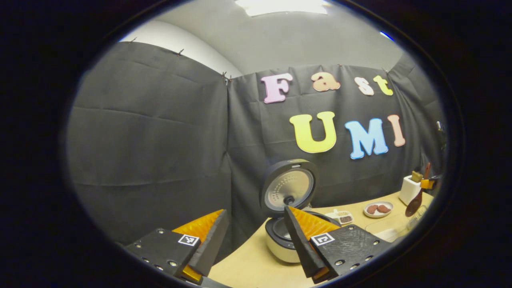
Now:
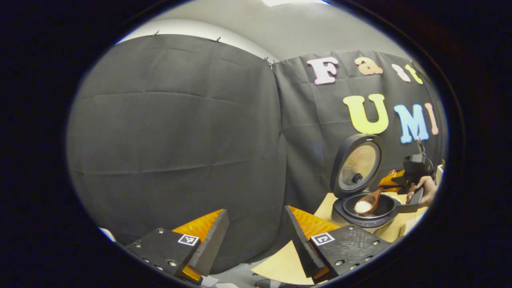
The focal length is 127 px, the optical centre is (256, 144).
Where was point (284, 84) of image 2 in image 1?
[234, 102]
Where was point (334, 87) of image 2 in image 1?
[283, 106]
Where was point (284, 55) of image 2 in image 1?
[246, 69]
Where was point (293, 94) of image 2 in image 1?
[241, 112]
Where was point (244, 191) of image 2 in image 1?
[189, 207]
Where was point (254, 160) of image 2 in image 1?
[197, 178]
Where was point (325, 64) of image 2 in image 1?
[278, 81]
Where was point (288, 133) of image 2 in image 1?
[233, 151]
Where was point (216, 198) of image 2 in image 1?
[164, 213]
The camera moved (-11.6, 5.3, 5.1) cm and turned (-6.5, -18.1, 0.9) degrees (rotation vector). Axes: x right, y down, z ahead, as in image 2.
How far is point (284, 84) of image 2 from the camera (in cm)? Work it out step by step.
Same point in image 1: (234, 102)
Lens distortion: too large to triangulate
Depth ≈ 105.6 cm
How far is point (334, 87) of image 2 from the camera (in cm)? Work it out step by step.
Same point in image 1: (283, 106)
Lens distortion: too large to triangulate
Depth ≈ 79.2 cm
